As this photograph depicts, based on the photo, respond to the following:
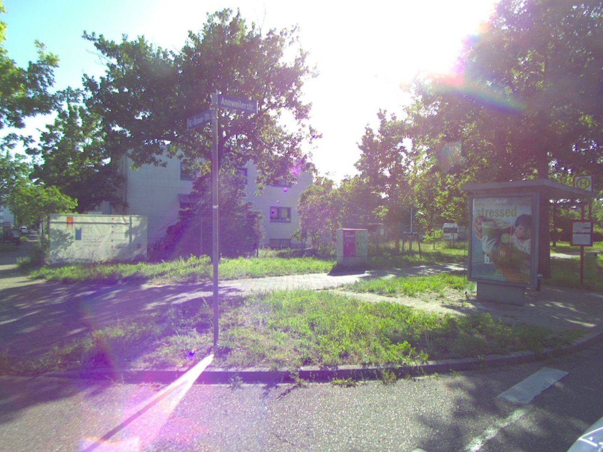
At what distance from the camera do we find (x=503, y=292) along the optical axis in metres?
9.26

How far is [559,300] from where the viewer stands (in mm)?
9822

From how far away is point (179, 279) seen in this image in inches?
392

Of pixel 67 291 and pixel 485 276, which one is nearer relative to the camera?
pixel 67 291

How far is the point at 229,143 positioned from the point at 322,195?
1129 centimetres

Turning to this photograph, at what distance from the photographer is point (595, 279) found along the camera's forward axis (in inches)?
502

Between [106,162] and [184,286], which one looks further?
[106,162]

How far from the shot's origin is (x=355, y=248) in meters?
16.0

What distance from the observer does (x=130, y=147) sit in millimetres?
13567

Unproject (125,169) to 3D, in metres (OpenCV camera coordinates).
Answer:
(-12.01, -3.69, 27.38)

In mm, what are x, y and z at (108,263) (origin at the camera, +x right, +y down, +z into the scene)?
(-6204, 1149, 12821)

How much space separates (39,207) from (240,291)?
28.3ft

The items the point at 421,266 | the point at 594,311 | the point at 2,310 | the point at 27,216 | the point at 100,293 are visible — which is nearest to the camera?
the point at 2,310

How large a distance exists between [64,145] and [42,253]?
14058 mm

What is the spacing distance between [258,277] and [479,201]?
557 centimetres

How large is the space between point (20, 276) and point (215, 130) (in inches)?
345

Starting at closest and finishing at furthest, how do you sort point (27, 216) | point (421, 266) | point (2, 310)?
point (2, 310), point (27, 216), point (421, 266)

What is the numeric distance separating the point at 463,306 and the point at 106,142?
11.1m

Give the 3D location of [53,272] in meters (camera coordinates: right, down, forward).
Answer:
(-6.27, 1.13, 9.96)

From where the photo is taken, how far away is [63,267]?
37.3 feet

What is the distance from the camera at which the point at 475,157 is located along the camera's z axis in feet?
53.2

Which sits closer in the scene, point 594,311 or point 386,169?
point 594,311

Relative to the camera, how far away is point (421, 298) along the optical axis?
357 inches
